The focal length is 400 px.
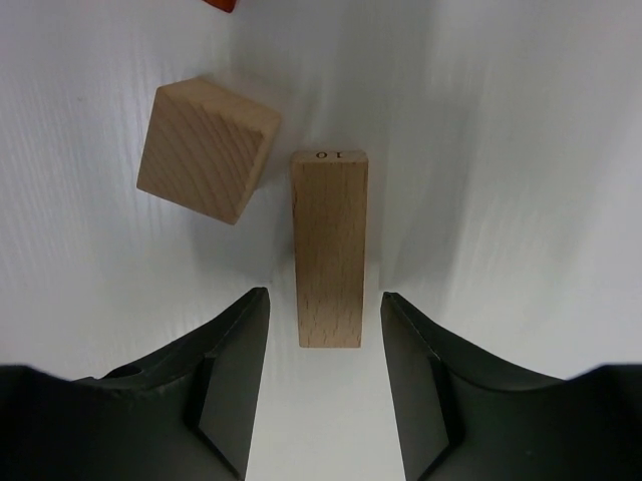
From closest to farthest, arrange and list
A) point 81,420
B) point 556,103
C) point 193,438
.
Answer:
point 81,420 → point 193,438 → point 556,103

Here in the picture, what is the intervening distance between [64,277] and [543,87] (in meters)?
0.184

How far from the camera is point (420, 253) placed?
0.482 ft

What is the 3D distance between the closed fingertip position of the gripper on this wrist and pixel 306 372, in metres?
0.045

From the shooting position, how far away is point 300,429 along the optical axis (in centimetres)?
19.4

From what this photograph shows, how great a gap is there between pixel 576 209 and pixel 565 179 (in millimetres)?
13

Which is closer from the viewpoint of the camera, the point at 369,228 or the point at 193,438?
the point at 193,438

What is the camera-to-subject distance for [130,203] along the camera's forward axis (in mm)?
140

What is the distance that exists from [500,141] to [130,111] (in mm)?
119

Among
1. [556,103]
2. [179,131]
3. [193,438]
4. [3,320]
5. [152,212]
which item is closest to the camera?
[193,438]

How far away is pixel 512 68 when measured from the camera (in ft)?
0.385

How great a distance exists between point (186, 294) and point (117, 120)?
0.068 metres

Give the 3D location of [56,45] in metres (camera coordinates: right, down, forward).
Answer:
(-0.081, -0.060, 0.117)

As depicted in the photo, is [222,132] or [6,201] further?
[6,201]

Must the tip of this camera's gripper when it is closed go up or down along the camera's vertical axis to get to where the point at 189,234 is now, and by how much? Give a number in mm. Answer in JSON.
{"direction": "up", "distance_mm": 25}

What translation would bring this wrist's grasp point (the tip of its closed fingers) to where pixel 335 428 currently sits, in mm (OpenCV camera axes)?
(6, 68, 44)

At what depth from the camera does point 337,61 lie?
0.117m

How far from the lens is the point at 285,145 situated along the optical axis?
129 millimetres

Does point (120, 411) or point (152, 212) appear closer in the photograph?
point (120, 411)

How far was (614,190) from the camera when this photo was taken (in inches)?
5.28

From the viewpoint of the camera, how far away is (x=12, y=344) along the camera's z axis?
0.172 m

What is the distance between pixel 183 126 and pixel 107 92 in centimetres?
4.4

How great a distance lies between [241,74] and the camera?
11.9cm

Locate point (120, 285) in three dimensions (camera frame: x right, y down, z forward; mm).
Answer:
(-83, 16, 156)

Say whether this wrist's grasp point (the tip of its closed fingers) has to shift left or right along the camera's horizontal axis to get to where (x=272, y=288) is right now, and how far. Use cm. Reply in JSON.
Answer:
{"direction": "left", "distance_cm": 1.9}

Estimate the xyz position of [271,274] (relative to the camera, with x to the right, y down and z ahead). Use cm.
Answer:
(-2.2, 1.1, 15.3)

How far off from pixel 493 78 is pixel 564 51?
0.021 meters
